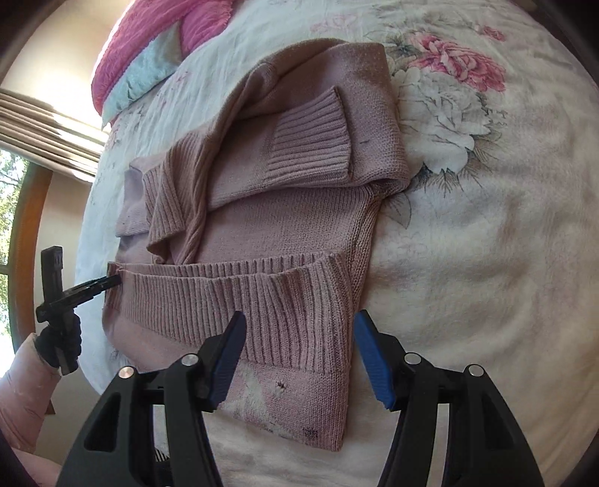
Camera-to-point at <198, 302> range? (in cm)
21.7 cm.
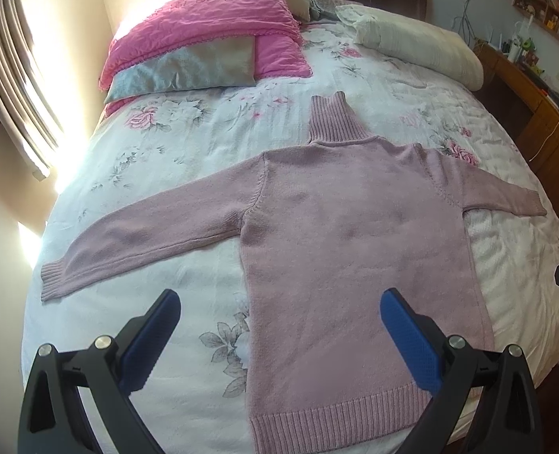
Camera-to-point at <272, 420> range? (in cm)
25.3 cm.
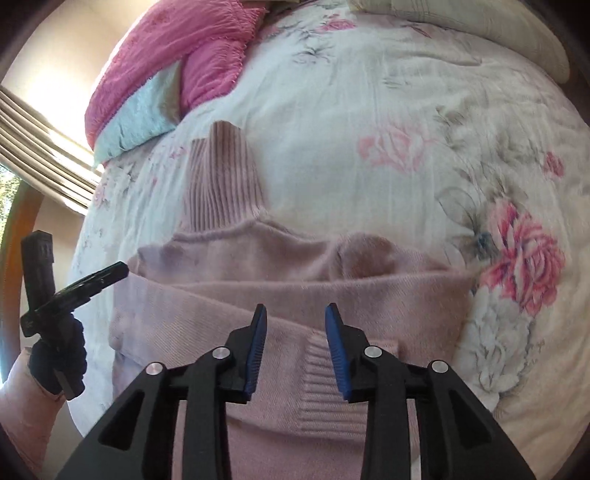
Camera-to-point at <108, 248> range? (in cm)
39.1 cm.
